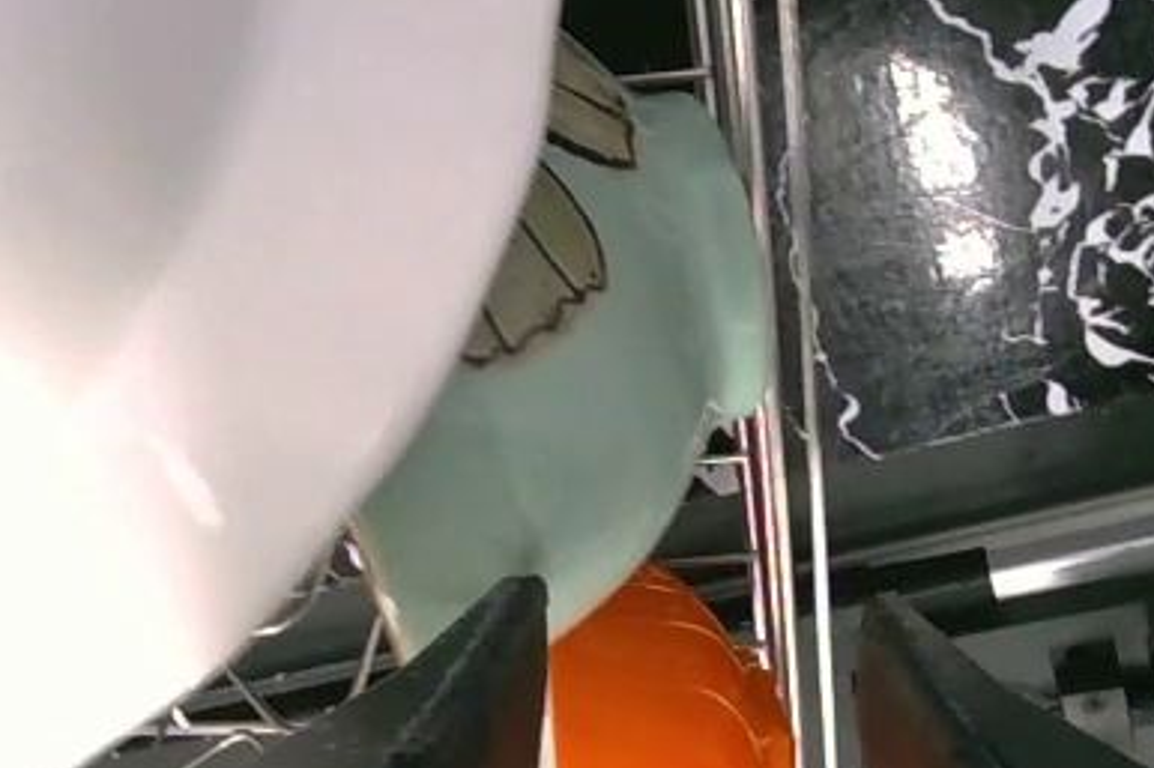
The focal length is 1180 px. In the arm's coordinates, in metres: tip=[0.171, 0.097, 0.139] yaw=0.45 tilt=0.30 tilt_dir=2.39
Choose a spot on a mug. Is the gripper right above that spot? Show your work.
Mug: pixel (623, 333)
Going straight down, the gripper lands at: (729, 410)
Error right in the picture ≈ -0.013 m
Error up in the picture ≈ 0.023 m
Picture right, in the arm's axes = (cos(yaw), sin(yaw)) = (cos(0.45), sin(0.45)) = (0.900, 0.435)
Picture up, in the arm's axes = (-sin(yaw), cos(yaw)) = (-0.435, 0.900)
Move = error right * picture right + error up * picture up = -0.013 * (0.900, 0.435) + 0.023 * (-0.435, 0.900) = (-0.022, 0.015) m
New position = tip + move = (0.171, 0.097) + (-0.022, 0.015) = (0.149, 0.112) m
Length of the move = sqrt((-0.022)^2 + 0.015^2) = 0.027 m
Lined up (within 0.02 m)? 0.027 >= 0.02, so no
